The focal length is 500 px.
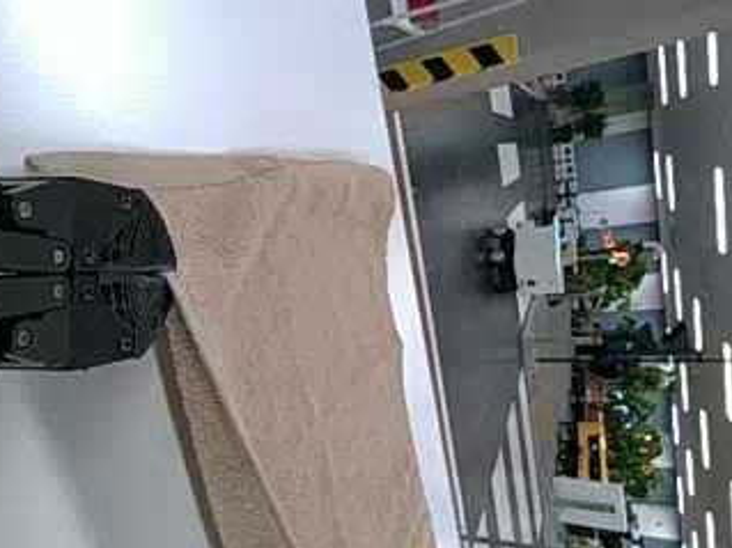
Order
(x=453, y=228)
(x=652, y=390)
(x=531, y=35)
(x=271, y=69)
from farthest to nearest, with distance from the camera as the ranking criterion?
(x=652, y=390) > (x=453, y=228) > (x=531, y=35) > (x=271, y=69)

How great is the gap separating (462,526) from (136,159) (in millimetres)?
3810

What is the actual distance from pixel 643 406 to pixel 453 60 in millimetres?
12588

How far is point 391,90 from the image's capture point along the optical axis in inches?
82.23

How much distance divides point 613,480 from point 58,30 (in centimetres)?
1057.3

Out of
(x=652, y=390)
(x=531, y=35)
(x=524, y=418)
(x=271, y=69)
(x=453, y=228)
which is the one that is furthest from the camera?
(x=652, y=390)

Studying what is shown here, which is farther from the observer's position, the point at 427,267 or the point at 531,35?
the point at 427,267

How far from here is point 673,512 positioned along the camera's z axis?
12134mm

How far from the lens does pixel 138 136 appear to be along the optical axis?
264 millimetres

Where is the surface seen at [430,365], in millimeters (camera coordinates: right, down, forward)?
(401, 580, 3167)

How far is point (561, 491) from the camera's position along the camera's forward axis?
22.327ft

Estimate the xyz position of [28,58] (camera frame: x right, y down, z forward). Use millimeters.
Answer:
(-152, -97, 214)

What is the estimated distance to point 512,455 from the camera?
546.1 cm

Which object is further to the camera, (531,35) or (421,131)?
(421,131)

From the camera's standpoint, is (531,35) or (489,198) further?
(489,198)

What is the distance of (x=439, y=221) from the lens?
12.062ft

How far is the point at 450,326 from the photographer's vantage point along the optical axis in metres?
3.724

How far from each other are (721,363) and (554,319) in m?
2.551

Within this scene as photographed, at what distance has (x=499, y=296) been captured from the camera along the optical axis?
18.337 ft

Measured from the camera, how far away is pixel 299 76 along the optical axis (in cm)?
40.3

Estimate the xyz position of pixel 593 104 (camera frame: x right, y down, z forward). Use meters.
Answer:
(5.959, -4.474, 13.301)

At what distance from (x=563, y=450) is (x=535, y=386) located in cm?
190.1

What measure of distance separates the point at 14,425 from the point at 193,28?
0.245 meters
